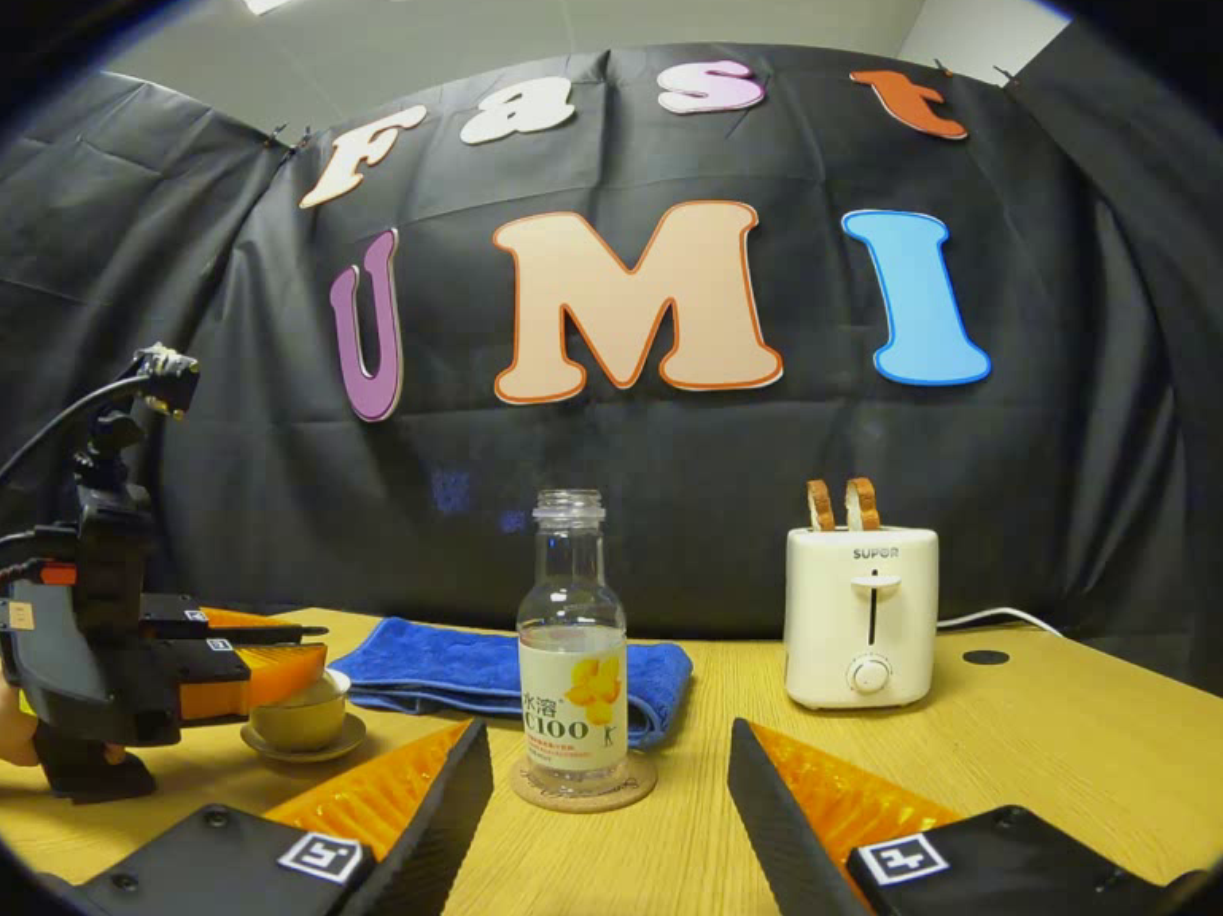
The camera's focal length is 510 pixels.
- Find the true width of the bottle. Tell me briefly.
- Close to 57 millimeters.
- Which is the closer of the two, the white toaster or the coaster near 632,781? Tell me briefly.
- That would be the coaster.
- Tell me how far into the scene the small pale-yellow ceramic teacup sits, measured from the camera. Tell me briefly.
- Somewhere near 255 millimeters.
